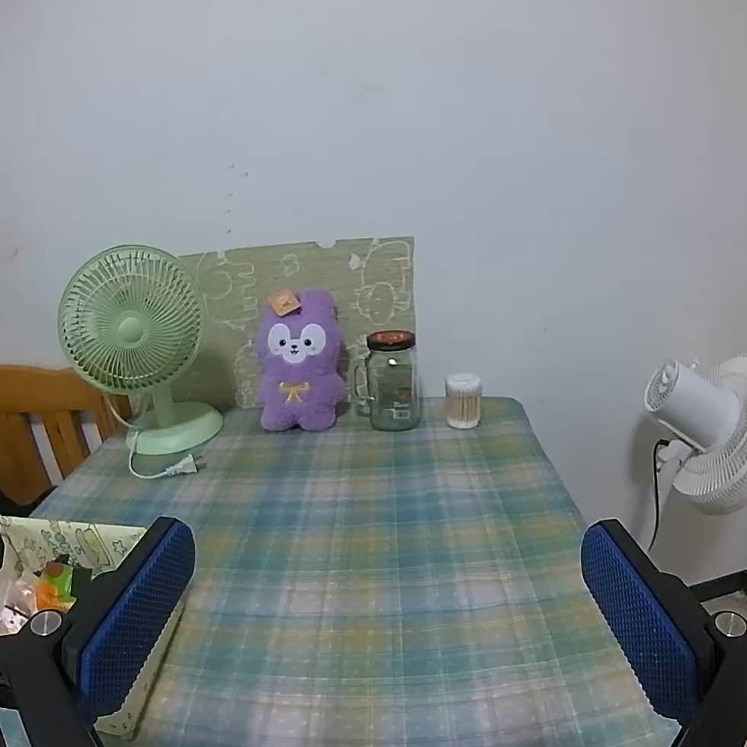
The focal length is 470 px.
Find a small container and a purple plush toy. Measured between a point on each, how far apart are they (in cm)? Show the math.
Small container: at (392, 351), depth ≈ 67.2 cm
Purple plush toy: at (299, 347), depth ≈ 70.6 cm
Offset in the image plane ≈ 14.1 cm
Depth offset = 70.6 - 67.2 = 3.4 cm
Straight-line distance = sqrt(offset in the image plane^2 + depth offset^2) = sqrt(14.1^2 + 3.4^2) = 14.5 cm
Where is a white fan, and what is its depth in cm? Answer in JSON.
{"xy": [731, 416], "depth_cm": 61.6}
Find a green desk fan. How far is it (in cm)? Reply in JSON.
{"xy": [133, 306], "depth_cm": 56.0}
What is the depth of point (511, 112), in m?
0.650
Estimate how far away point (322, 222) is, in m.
0.719
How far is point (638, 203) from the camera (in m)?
0.697
